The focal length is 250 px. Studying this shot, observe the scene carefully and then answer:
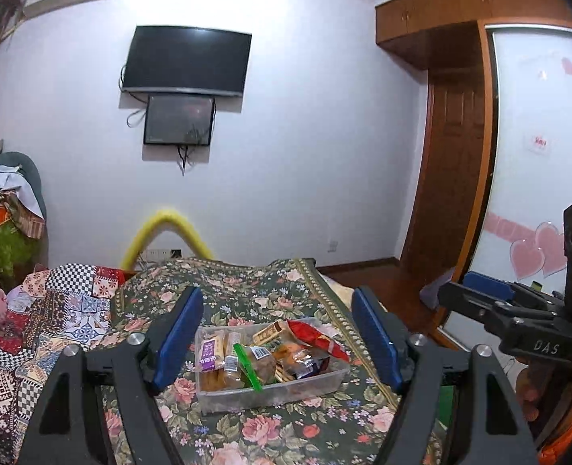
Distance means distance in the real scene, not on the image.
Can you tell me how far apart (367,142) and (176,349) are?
205.1cm

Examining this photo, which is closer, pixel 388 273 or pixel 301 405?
pixel 301 405

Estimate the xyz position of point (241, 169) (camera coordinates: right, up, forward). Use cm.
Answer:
(-28.3, 40.0, 151.4)

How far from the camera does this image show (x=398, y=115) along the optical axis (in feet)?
6.170

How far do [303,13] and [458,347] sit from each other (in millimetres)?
2453

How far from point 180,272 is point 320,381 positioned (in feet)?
1.855

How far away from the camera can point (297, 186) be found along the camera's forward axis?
172.3 cm

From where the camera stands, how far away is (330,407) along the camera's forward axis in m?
0.348

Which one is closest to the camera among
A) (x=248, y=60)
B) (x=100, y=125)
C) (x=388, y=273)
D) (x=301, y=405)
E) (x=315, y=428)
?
(x=315, y=428)

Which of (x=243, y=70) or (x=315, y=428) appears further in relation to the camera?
(x=243, y=70)

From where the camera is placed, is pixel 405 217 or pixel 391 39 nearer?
pixel 391 39

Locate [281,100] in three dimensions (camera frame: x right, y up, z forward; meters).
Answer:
(-0.023, 0.866, 1.456)

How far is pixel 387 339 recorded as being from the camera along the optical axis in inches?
2.97

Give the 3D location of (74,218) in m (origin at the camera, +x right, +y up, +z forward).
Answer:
(-1.336, 0.079, 1.130)

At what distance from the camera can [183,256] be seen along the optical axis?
154.0cm

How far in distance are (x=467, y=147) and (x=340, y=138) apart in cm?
113.5

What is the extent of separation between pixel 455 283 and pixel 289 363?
32.5cm

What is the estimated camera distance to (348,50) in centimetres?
148.6

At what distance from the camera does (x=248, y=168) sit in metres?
1.532

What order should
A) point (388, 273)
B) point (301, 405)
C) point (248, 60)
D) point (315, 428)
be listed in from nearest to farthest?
point (315, 428)
point (301, 405)
point (248, 60)
point (388, 273)

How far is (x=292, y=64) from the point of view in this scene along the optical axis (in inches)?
54.56

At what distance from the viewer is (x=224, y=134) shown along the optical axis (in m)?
1.395

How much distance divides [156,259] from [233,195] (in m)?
0.677
